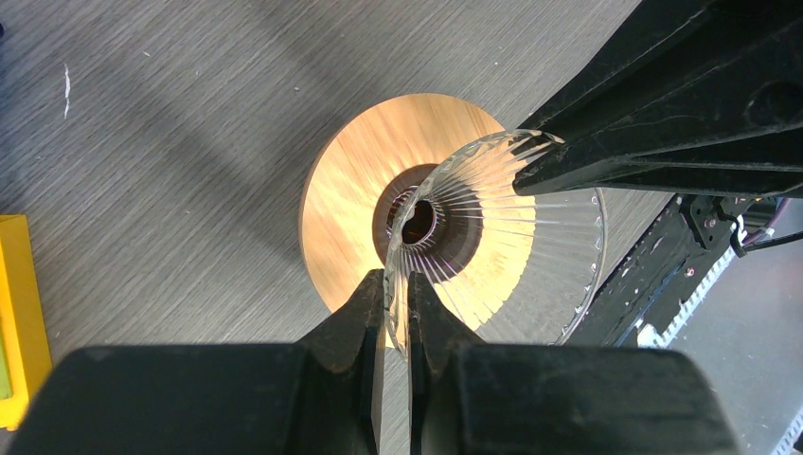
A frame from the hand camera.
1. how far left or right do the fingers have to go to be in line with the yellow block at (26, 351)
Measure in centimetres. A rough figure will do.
18 cm to the left
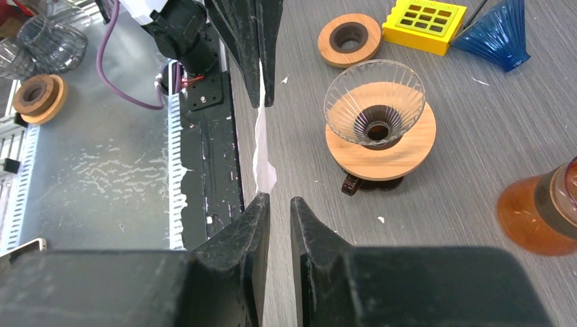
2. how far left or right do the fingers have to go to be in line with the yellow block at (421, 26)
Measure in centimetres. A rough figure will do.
21 cm to the right
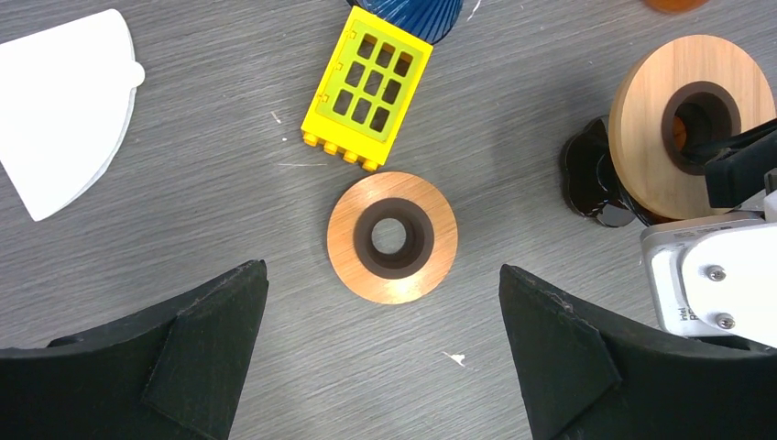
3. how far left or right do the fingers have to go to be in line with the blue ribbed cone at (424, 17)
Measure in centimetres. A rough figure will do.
3 cm to the right
